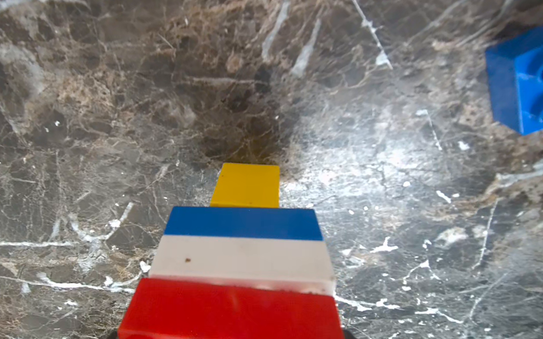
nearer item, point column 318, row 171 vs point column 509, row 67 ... point column 509, row 67
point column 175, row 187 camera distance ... 17.4 cm
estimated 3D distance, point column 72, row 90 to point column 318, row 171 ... 14.2 cm
